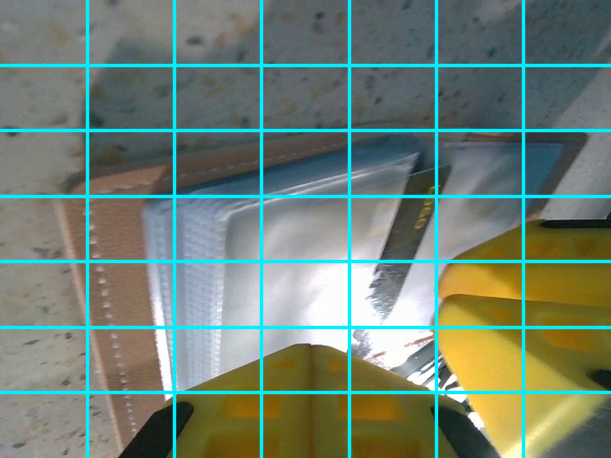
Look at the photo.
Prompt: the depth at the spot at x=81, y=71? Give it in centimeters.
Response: 5.0 centimetres

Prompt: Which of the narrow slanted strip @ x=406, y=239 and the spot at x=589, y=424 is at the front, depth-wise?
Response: the spot at x=589, y=424

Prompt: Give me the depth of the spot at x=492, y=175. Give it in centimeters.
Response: 12.0 centimetres

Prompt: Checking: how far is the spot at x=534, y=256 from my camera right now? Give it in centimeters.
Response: 11.3 centimetres

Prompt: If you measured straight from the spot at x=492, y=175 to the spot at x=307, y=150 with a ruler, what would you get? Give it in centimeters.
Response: 7.2 centimetres

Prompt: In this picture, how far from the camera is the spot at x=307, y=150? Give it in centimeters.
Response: 8.1 centimetres

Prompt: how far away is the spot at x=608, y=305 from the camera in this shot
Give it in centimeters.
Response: 10.1 centimetres

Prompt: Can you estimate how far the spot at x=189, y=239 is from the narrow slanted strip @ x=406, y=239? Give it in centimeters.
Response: 6.8 centimetres

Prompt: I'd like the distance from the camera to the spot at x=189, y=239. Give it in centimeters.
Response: 6.9 centimetres

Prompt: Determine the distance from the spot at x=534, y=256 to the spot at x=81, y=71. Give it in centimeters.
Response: 12.3 centimetres

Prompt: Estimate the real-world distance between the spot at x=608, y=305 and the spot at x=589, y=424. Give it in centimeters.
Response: 4.1 centimetres

